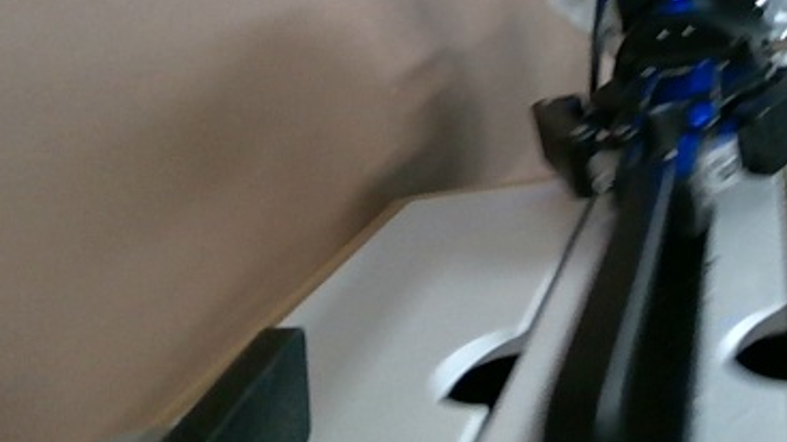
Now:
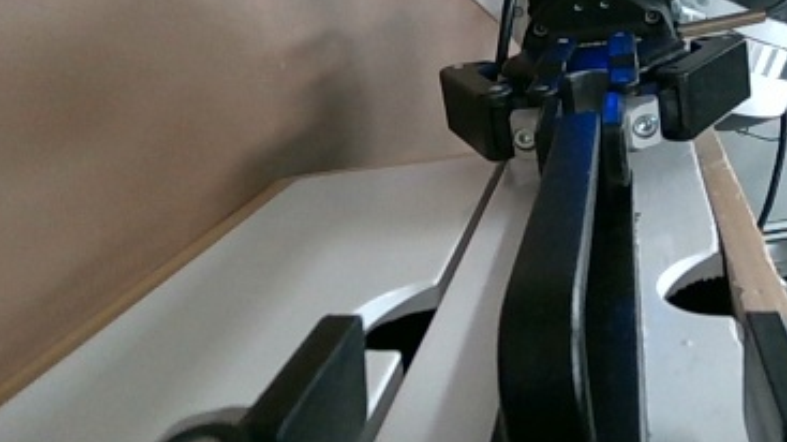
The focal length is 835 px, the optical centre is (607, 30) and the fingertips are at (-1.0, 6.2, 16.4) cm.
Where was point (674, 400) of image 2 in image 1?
out of view
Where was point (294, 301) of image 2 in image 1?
[400, 340]
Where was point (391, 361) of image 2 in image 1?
[474, 416]
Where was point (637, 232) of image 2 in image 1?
[712, 282]
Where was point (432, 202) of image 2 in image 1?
[527, 235]
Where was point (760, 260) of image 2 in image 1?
out of view
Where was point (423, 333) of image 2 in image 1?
[504, 384]
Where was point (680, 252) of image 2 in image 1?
[756, 300]
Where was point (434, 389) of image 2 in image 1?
out of view
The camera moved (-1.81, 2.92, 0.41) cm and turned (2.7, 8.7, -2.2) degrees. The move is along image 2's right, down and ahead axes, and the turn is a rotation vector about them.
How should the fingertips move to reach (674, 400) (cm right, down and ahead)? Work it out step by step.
In image 1: out of view, so can't triangulate
Estimated depth ~ 16.9 cm
Right of the camera = (x - centre x) * depth / focal length = (674 - 607) * 16.9 / 835 = 1.4 cm
Down from the camera = (y - centre y) * depth / focal length = (400 - 30) * 16.9 / 835 = 7.5 cm
From the fingertips = (right, down, depth) - fingertips = (1.4, 7.5, 16.9) - (-1.0, 6.2, 16.4) = (2.4, 1.3, 0.5) cm
Would closing now pinch that exact spot? maybe
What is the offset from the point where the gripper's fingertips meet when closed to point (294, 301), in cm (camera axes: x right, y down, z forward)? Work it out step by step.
In image 1: (400, 340)
Lens distortion: small
Corrected for the turn = (400, 340) rotated by (-2.7, -8.7, 2.2) degrees = (240, 392)
Shift in y = 392 - 301 = 91 px
Pixels from centre = 392 - 30 = 362 px
Depth = (focal length * move down - pixels from centre * move ahead) / shift = (835 * 2.92 - 362 * 0.41) / 91 = (2438.2 - 148.42) / 91 = 2289.78 / 91 = 25.2 cm
Right of the camera = (x - centre x) * depth / focal length = (294 - 607) * 25.2 / 835 = -9.4 cm
Down from the camera = (y - centre y) * depth / focal length = (301 - 30) * 25.2 / 835 = 8.2 cm
From the fingertips = (right, down, depth) - fingertips = (-9.4, 8.2, 25.2) - (-1.0, 6.2, 16.4) = (-8.4, 2.0, 8.8) cm
Would closing now pinch that exact spot? no
